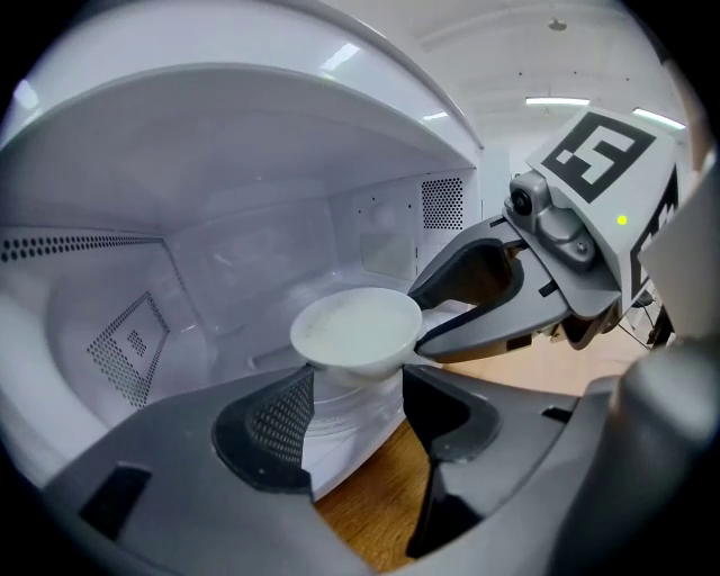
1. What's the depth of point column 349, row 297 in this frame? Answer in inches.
approximately 5 in
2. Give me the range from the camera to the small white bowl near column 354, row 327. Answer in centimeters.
approximately 11 cm
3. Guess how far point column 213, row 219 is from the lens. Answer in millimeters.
approximately 185 mm
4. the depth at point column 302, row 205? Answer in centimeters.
approximately 28 cm
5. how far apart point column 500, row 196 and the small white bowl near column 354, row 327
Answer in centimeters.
approximately 22 cm
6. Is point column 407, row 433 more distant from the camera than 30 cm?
nope
